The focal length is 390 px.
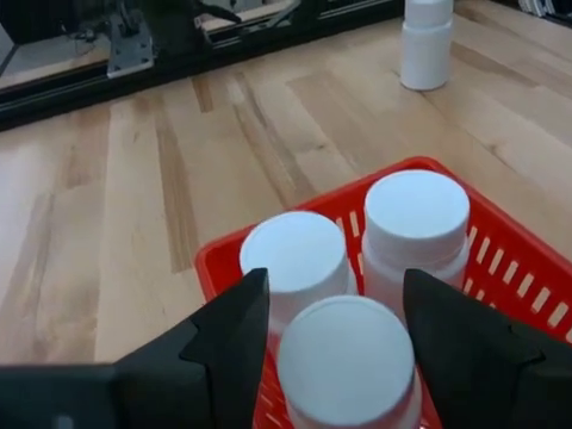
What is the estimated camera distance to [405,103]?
31.8 centimetres

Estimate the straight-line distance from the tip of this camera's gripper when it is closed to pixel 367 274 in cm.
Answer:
4.1

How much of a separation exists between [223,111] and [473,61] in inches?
9.32

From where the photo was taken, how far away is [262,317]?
92 millimetres

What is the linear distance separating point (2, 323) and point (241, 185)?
16.3 centimetres

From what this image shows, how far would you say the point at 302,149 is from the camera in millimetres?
296

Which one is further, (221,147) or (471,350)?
(221,147)

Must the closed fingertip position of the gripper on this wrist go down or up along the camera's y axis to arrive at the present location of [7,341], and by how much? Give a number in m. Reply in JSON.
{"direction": "down", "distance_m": 0.049}

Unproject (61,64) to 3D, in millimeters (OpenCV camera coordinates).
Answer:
(-299, -199, 524)

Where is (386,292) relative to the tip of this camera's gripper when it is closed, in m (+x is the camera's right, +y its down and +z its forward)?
(0.023, 0.009, 0.033)

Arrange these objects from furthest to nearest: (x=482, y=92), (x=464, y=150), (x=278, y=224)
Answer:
(x=482, y=92) > (x=464, y=150) > (x=278, y=224)

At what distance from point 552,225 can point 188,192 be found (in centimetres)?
23.0

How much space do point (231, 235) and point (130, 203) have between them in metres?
0.156

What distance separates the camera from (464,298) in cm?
8.2

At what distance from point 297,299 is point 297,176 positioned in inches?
6.46

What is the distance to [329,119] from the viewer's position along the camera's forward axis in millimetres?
320

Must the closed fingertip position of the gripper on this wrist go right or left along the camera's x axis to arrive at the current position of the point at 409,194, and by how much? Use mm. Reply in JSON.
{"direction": "right", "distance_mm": 29}

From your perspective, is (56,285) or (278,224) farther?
(56,285)

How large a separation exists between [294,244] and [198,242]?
0.129 meters

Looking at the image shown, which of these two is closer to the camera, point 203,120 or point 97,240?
point 97,240

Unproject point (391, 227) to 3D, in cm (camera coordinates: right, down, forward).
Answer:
(3.5, 0.4, 12.6)

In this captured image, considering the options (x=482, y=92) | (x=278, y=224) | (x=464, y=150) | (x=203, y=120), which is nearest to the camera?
(x=278, y=224)

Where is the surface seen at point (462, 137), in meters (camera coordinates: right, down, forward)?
(0.127, -0.055, 0.271)

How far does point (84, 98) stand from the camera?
417 millimetres

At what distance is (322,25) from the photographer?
44.3 cm

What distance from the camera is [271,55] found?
17.19 inches

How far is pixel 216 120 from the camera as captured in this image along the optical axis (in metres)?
0.351
